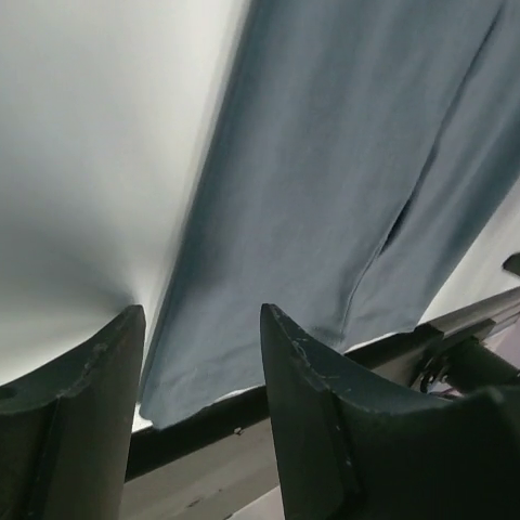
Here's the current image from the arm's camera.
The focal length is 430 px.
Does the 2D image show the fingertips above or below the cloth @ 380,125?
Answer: Below.
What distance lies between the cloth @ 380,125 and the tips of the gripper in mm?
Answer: Approx. 101 mm.
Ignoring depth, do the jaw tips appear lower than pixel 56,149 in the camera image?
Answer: Yes.
